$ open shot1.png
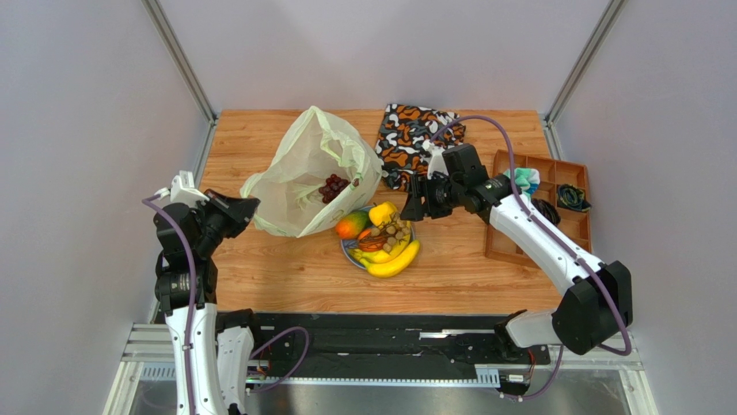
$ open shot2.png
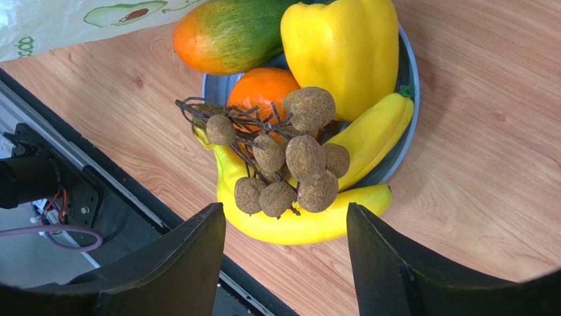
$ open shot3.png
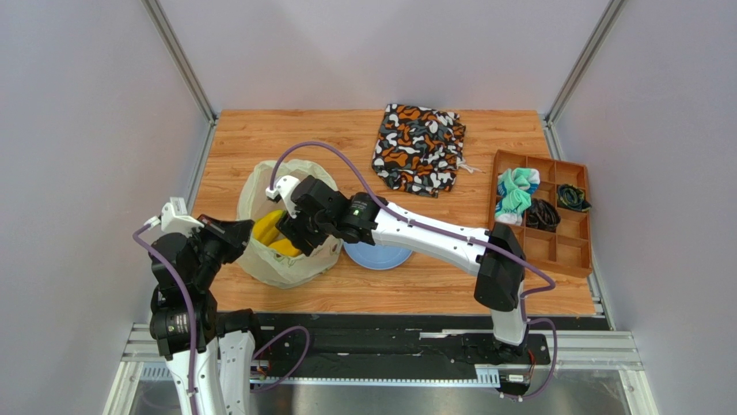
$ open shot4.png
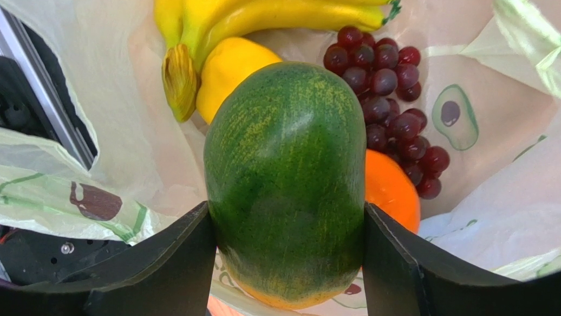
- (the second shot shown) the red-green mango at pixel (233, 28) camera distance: 269 millimetres.
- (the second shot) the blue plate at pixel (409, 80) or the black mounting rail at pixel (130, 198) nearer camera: The blue plate.
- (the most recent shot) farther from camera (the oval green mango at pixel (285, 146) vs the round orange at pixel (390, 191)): The round orange.
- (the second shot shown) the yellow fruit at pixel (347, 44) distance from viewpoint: 220 millimetres.
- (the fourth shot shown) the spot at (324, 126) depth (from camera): 103 millimetres.
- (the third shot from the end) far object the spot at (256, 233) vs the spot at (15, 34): The spot at (256, 233).
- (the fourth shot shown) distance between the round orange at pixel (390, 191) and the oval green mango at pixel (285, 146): 118 millimetres.
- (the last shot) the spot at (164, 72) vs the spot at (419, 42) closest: The spot at (164, 72).
